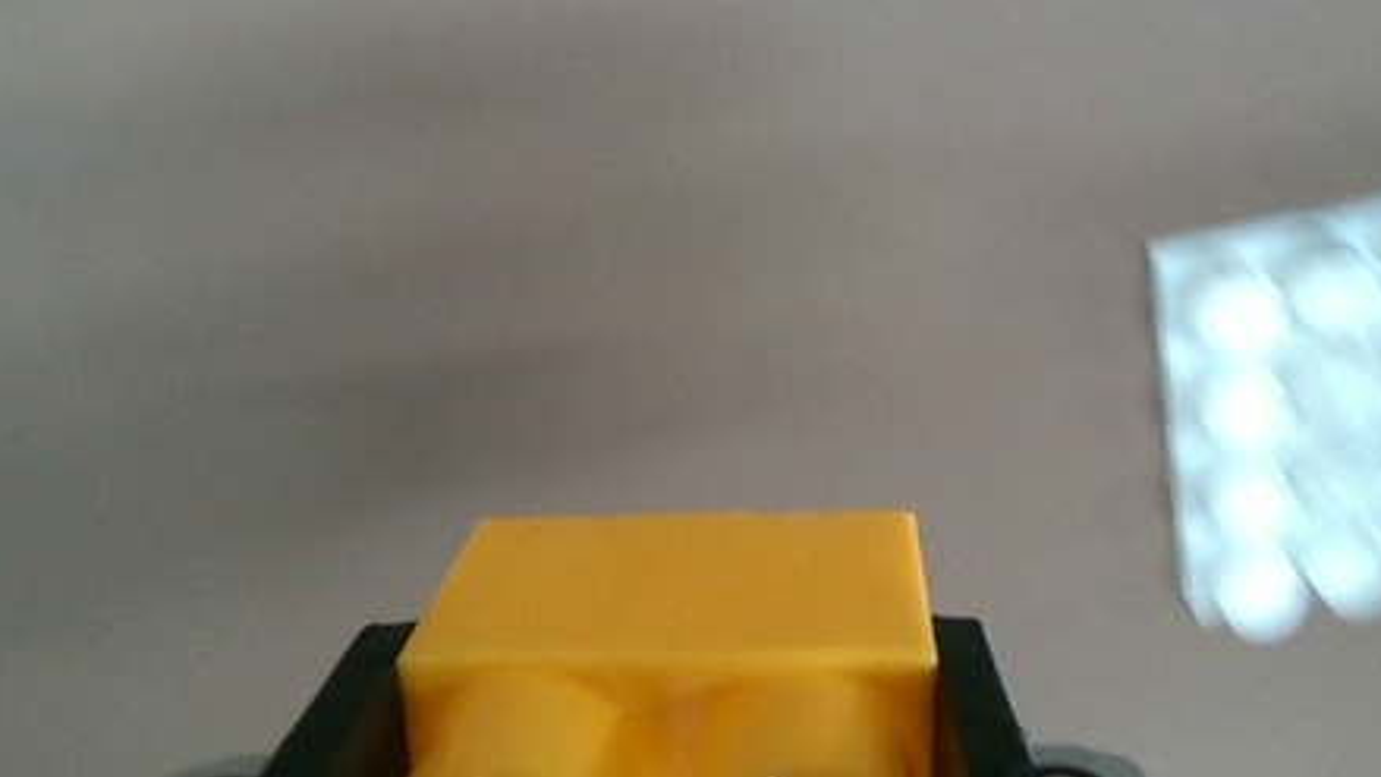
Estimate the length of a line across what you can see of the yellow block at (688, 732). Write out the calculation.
True size ≈ 6.0 cm
Edge pixels: (407, 732), (935, 732)
Size in the image = 935 - 407 = 528 px
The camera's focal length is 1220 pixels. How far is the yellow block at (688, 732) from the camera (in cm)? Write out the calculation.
Distance from the camera = focal length · true size / size in the image = 1220 · 6.0 / 528 = 13.9 cm
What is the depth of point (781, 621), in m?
0.140
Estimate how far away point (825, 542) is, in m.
0.159
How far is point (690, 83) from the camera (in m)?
0.339
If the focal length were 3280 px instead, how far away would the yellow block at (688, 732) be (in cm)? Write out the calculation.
Distance from the camera = focal length · true size / size in the image = 3280 · 6.0 / 528 = 37.3 cm
